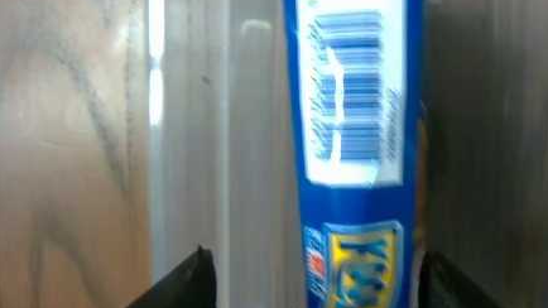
how far the surface at (x=48, y=152) from the surface at (x=111, y=133)
Reply in plain English.
=> In the real scene, the surface at (x=48, y=152) and the surface at (x=111, y=133) are separated by 35 millimetres, point to point.
Estimate the distance from the camera to the surface at (x=111, y=133). Reply in plain English.
=> The estimated depth of the surface at (x=111, y=133) from the camera is 202 millimetres.
What's the z-distance of the surface at (x=107, y=66) from the camera? Reply in plain English.
=> The camera sees the surface at (x=107, y=66) at a depth of 195 millimetres.
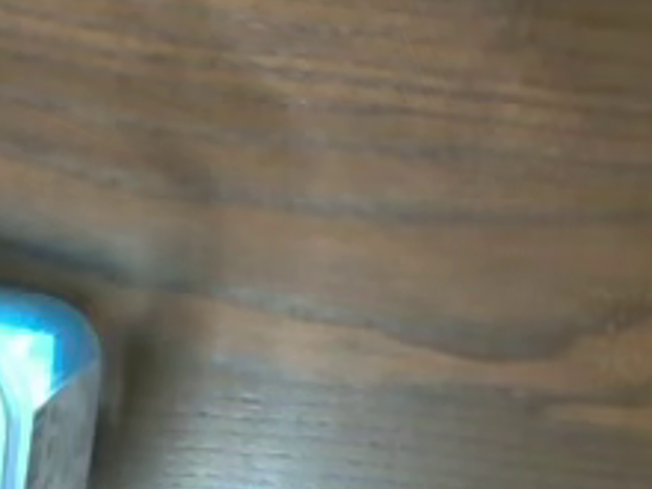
how far the surface at (x=241, y=386) from the surface at (x=117, y=173)
Reply in plain English.
=> In the real scene, the surface at (x=241, y=386) and the surface at (x=117, y=173) are separated by 68 millimetres, point to point.
Estimate the distance from the camera to the surface at (x=241, y=386). Reply in plain English.
=> The estimated depth of the surface at (x=241, y=386) from the camera is 271 millimetres.
What's the z-distance of the surface at (x=40, y=108) from the camera? Reply in plain English.
=> The camera sees the surface at (x=40, y=108) at a depth of 270 millimetres.
